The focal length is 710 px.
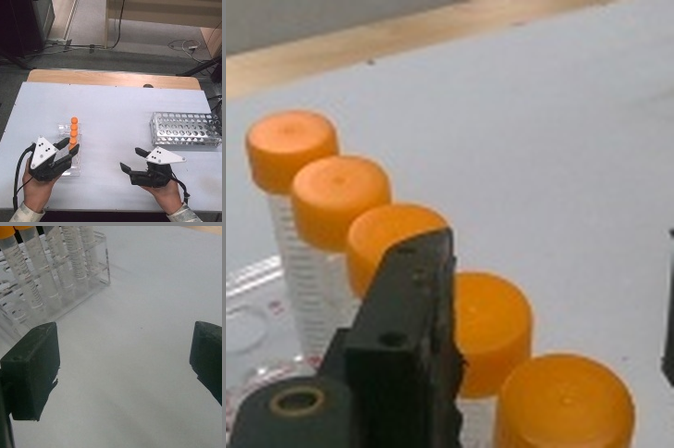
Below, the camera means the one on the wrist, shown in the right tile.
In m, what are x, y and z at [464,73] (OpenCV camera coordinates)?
(0.010, -0.096, 0.462)

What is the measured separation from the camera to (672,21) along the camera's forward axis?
0.528 metres

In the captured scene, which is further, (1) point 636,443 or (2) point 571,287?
(2) point 571,287

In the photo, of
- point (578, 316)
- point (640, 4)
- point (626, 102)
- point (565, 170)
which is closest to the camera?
point (578, 316)

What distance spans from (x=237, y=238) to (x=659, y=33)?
339mm

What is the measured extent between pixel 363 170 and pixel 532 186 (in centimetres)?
21.8

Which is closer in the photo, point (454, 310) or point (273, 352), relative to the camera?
point (454, 310)

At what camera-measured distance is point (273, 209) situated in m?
0.170

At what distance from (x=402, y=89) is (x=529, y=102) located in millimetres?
78

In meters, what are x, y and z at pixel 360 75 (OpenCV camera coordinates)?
(-0.055, -0.093, 0.459)

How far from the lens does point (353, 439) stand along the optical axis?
6.7 cm

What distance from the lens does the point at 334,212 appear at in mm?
145

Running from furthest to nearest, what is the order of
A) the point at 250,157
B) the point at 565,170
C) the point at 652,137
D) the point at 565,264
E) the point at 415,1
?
the point at 415,1
the point at 652,137
the point at 565,170
the point at 565,264
the point at 250,157

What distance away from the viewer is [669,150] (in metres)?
0.386

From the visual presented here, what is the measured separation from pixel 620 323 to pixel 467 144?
151 millimetres

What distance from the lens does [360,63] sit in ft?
1.697

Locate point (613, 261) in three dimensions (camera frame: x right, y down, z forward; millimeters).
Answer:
(74, 17, 314)

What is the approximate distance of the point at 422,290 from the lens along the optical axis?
0.088 meters

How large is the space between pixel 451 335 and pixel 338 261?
6.3 centimetres

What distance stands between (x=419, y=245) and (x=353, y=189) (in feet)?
0.169

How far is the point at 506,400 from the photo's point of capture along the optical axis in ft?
0.346

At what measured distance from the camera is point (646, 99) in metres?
0.435

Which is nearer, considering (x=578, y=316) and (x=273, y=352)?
(x=273, y=352)
